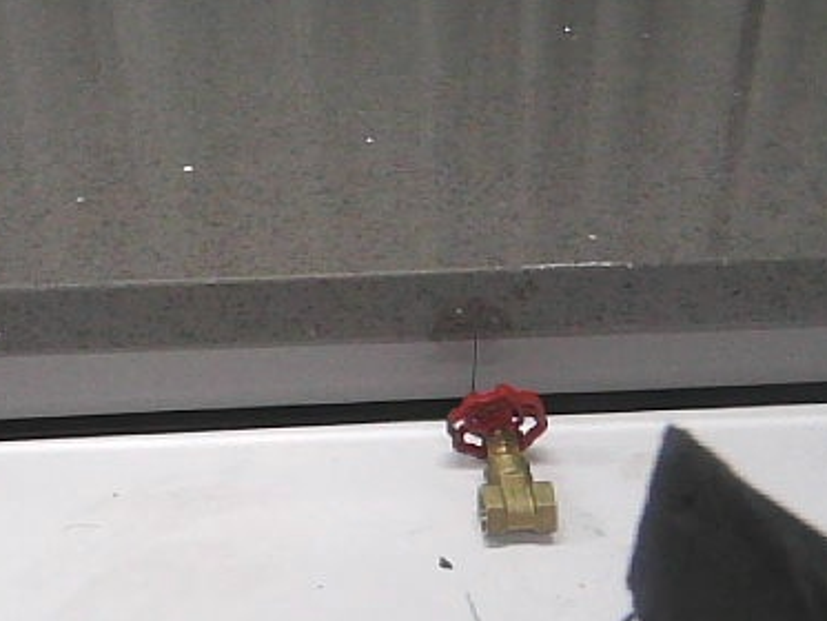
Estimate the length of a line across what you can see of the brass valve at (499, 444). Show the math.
Physical size ≈ 7.2 cm
Endpoints: (493, 390), (509, 533)
Size in the image = sqrt((509 - 493)^2 + (533 - 390)^2) = 144 px
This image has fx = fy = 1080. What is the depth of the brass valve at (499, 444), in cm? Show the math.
Depth = focal length * physical size / size in the image = 1080 * 7.2 / 144 = 54.0 cm
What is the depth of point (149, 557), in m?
0.522
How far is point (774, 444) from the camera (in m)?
0.577
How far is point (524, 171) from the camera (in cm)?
67.3
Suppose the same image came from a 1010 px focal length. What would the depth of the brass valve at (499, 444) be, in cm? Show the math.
Depth = focal length * physical size / size in the image = 1010 * 7.2 / 144 = 50.5 cm
